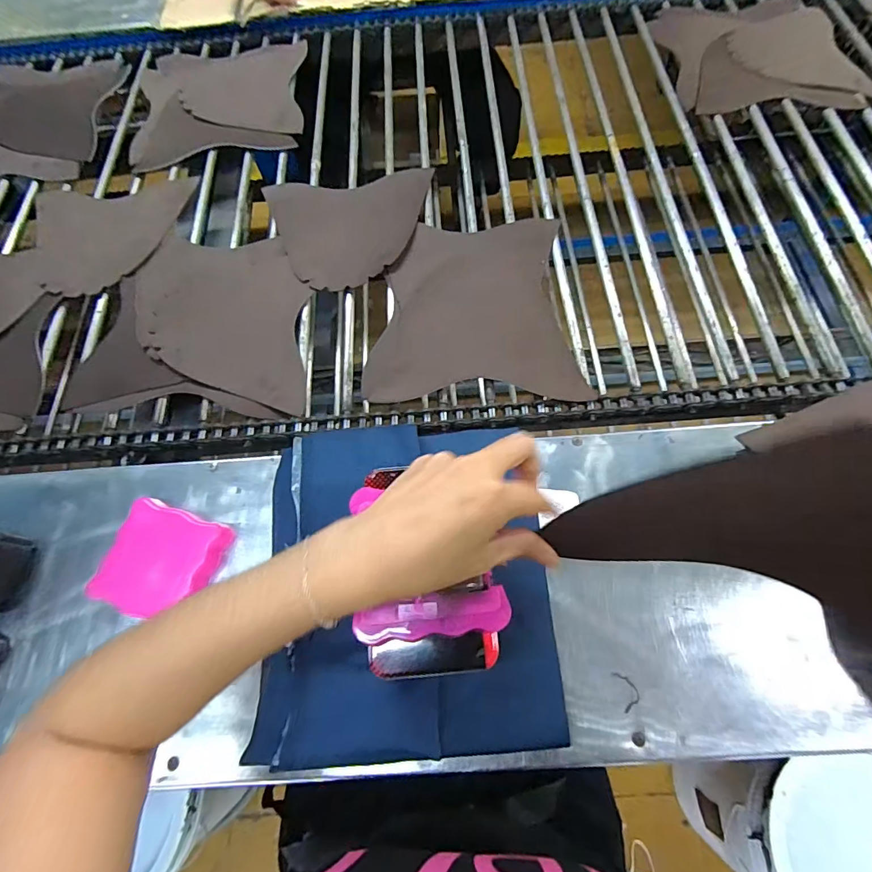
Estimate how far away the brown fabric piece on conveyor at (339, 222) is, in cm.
64.7
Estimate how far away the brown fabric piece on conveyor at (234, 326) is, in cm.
59.2
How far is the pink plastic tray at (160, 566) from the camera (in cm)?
44.6
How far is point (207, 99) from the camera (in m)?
0.768
